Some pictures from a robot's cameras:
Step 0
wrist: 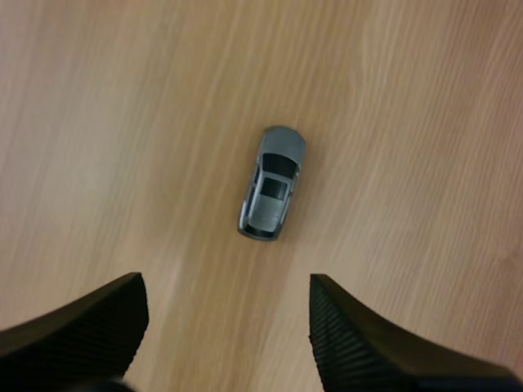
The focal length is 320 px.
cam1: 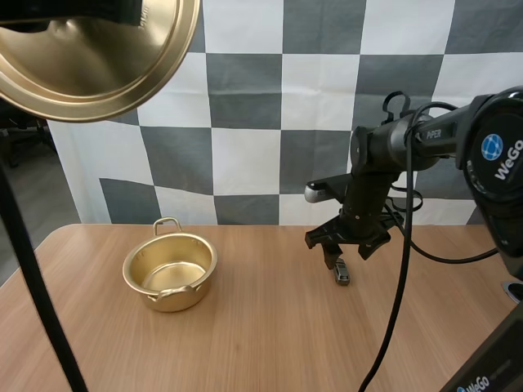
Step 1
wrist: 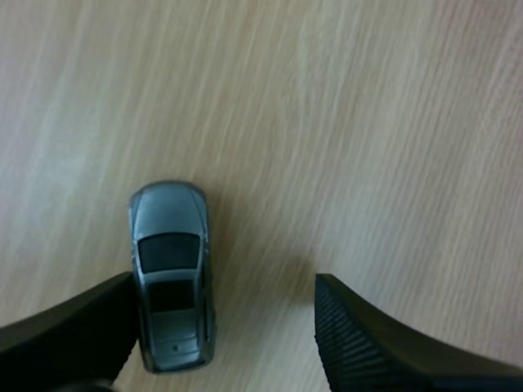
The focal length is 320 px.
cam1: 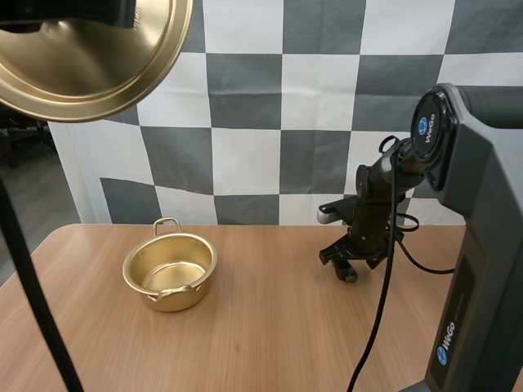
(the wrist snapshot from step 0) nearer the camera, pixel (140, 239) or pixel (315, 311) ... pixel (315, 311)
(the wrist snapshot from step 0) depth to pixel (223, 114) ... 19.4 cm
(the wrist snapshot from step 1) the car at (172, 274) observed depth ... 10.6 cm
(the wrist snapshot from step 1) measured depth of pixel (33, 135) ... 10.7 cm
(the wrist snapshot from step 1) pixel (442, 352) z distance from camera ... 6.3 cm
